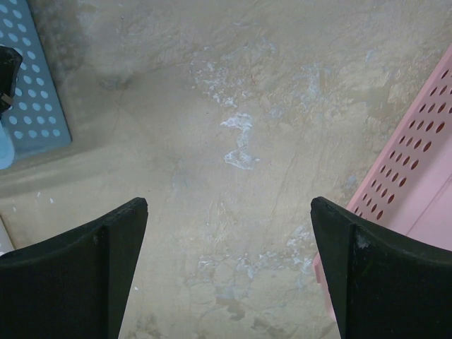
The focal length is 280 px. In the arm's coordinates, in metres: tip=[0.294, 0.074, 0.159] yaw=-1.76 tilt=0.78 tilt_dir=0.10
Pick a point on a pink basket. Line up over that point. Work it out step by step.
Pink basket: pixel (404, 194)
Going straight down, the gripper lands at: (267, 167)
Offset right in the image ≈ 0.107 m
Offset up in the image ≈ -0.008 m
Image right, in the arm's axes = (cos(yaw), sin(yaw)) = (cos(-1.76), sin(-1.76)) = (-0.188, -0.982)
Image up, in the arm's axes = (-sin(yaw), cos(yaw)) = (0.982, -0.188)
Move = offset right × image right + offset up × image up = 0.107 × (-0.188, -0.982) + (-0.008) × (0.982, -0.188) = (-0.028, -0.104) m
New position = tip + move = (0.294, 0.074) + (-0.028, -0.104) = (0.266, -0.030) m
Distance to move = √((-0.028)² + (-0.104)²) = 0.108 m
Lined up before moving (within 0.02 m)? 0.108 ≥ 0.02, so no
